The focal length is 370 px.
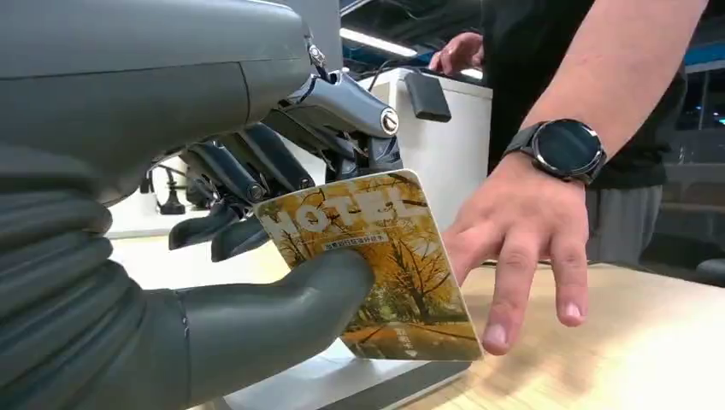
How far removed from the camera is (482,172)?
58.8cm

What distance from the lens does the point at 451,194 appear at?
55.4 centimetres
